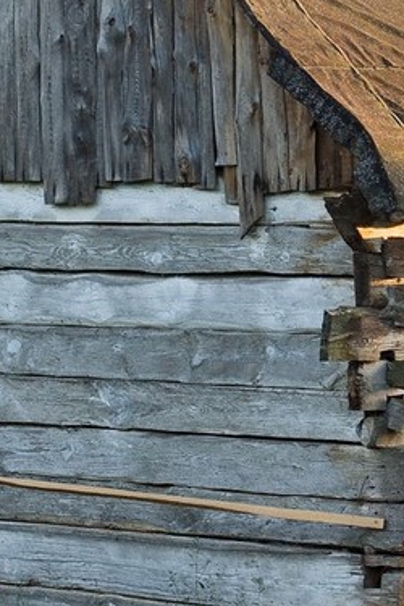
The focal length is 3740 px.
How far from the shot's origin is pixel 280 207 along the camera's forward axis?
1792 centimetres

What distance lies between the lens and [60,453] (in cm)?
1939

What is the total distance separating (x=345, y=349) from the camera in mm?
17058

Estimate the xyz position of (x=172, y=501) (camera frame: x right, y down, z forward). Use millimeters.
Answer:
(-143, 950, 17870)

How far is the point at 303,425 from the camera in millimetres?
17623

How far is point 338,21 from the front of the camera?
18.2 meters

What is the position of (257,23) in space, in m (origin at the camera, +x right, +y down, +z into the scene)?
(0.26, -1.30, 17.43)

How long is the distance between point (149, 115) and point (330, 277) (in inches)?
73.0

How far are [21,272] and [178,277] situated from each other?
4.91 feet

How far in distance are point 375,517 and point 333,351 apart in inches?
31.3

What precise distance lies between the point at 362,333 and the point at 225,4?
83.7 inches

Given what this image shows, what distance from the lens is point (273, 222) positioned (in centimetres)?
1796

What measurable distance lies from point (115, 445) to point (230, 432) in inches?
41.3

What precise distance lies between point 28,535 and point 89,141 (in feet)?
6.87

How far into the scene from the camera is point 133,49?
19.1m

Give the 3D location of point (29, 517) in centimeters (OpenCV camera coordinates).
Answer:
(-90, 113, 1959)

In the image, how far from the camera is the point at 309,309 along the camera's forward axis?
57.9ft

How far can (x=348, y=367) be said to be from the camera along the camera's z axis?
679 inches
